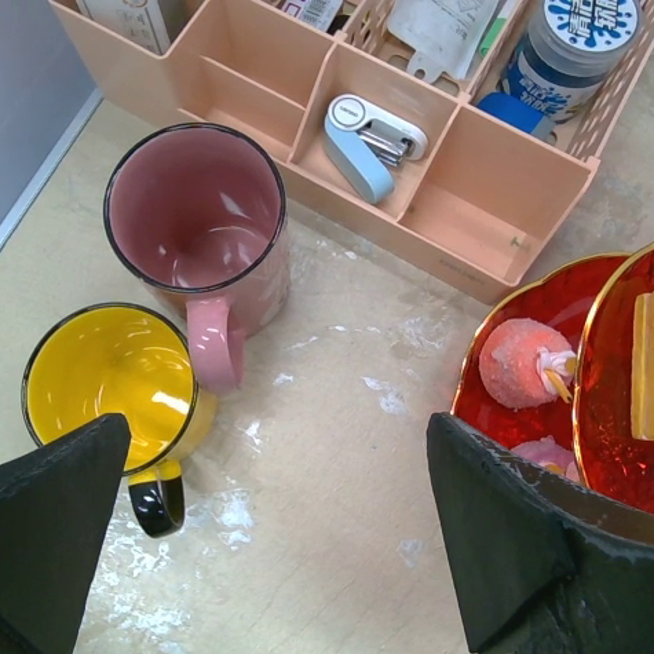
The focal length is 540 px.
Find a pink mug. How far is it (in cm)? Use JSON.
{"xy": [196, 200], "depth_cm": 31.8}
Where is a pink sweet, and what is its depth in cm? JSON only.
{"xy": [508, 357], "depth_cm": 31.3}
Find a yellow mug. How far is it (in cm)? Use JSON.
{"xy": [113, 358], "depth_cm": 32.9}
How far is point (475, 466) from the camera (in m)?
0.108
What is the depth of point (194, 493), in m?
0.337
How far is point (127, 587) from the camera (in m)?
0.324
